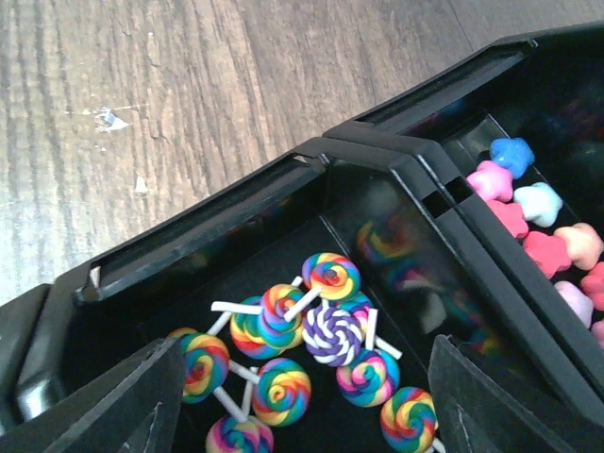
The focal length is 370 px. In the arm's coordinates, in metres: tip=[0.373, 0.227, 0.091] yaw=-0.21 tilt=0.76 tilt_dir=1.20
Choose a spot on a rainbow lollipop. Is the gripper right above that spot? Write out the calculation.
Rainbow lollipop: pixel (281, 394)
Spot straight below the gripper: (282, 353)
Error right in the picture ≈ 0.000 m
Error up in the picture ≈ -0.015 m
Picture right, in the arm's axes = (cos(yaw), sin(yaw)) = (cos(-0.21), sin(-0.21)) = (0.978, -0.208)
Picture up, in the arm's axes = (-sin(yaw), cos(yaw)) = (0.208, 0.978)
Move = error right · picture right + error up · picture up = 0.000 · (0.978, -0.208) + (-0.015) · (0.208, 0.978) = (-0.003, -0.015) m
Goal = tip + move = (0.373, 0.227) + (-0.003, -0.015) = (0.370, 0.212) m
Length of the move = √((-0.003)² + (-0.015)²) = 0.015 m
Lined up (within 0.02 m)? 0.015 < 0.02, so yes
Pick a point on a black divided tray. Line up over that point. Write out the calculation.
Black divided tray: pixel (533, 89)
Spot straight below the gripper: (282, 353)
Error right in the picture ≈ 0.124 m
Error up in the picture ≈ 0.129 m
Picture right, in the arm's axes = (cos(yaw), sin(yaw)) = (cos(-0.21), sin(-0.21)) = (0.978, -0.208)
Picture up, in the arm's axes = (-sin(yaw), cos(yaw)) = (0.208, 0.978)
Move = error right · picture right + error up · picture up = 0.124 · (0.978, -0.208) + 0.129 · (0.208, 0.978) = (0.148, 0.100) m
Goal = tip + move = (0.373, 0.227) + (0.148, 0.100) = (0.521, 0.327) m
Length of the move = √(0.148² + 0.100²) = 0.179 m
Lined up already (within 0.02 m)? 0.179 ≥ 0.02, so no
